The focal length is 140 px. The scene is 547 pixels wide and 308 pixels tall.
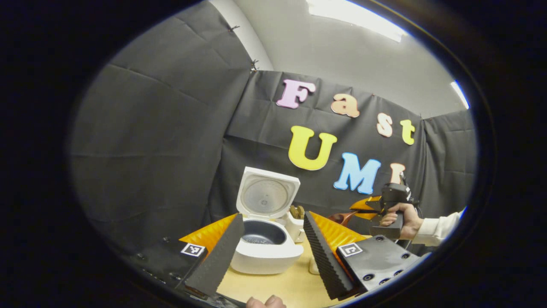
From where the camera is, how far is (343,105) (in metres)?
1.03

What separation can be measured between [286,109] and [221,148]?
68.1 centimetres

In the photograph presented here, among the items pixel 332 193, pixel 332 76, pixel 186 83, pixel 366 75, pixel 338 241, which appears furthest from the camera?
pixel 332 76

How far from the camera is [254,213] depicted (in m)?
0.60

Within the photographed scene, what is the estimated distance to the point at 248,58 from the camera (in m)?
1.07

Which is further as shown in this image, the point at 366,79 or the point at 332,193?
the point at 366,79

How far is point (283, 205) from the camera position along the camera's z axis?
24.10 inches

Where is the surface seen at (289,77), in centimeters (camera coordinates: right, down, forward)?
(15.3, -93.7, 118.6)

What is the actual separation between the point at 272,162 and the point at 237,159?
27.9 cm

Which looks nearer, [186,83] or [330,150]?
[186,83]

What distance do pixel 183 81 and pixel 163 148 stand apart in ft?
1.46

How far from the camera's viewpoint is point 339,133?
1005mm

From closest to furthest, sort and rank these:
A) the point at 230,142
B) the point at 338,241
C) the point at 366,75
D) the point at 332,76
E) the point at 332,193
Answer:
the point at 338,241, the point at 332,193, the point at 230,142, the point at 366,75, the point at 332,76

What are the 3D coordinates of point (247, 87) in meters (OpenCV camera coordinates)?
(-0.272, -0.787, 1.192)

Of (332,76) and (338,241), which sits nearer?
(338,241)

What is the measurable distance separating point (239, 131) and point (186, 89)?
0.60 meters

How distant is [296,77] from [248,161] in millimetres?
1066

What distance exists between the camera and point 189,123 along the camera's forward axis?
721 mm

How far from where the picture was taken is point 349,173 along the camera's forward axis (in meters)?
0.95

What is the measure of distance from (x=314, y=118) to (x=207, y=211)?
129.6 centimetres

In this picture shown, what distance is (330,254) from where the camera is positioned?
62 mm

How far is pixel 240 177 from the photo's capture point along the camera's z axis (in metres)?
1.04

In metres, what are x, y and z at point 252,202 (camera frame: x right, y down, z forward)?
(-0.099, 0.238, 0.592)
